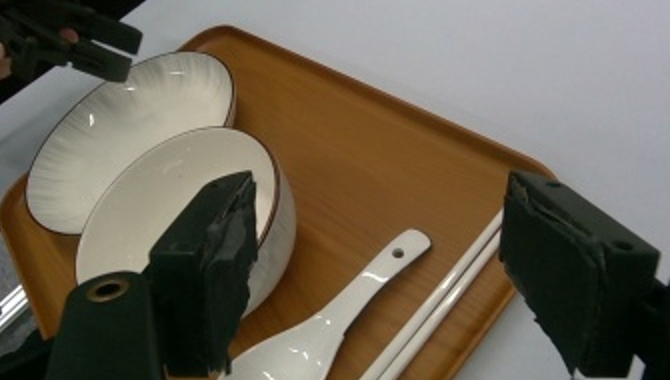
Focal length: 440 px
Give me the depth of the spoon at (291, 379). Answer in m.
The depth is 0.209 m.
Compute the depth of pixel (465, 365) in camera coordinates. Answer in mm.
Pixel (465, 365) sits about 201 mm away.
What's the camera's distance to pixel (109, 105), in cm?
Somewhere near 38.7 cm.
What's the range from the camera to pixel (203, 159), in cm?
25.1 cm from the camera.
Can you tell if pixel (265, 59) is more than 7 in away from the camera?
yes
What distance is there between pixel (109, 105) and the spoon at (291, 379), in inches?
approx 11.9 in
